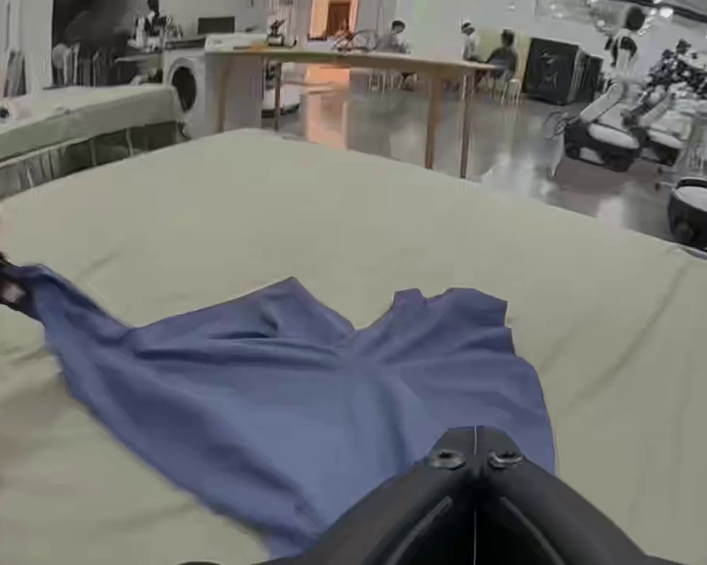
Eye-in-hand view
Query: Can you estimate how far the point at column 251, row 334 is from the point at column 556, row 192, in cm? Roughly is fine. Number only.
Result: 250
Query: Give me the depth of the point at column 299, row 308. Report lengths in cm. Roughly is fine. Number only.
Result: 52
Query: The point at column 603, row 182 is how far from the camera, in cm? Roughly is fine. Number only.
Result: 268
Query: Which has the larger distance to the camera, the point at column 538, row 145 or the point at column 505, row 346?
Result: point at column 538, row 145
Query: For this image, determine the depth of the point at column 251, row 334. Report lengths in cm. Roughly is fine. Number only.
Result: 49
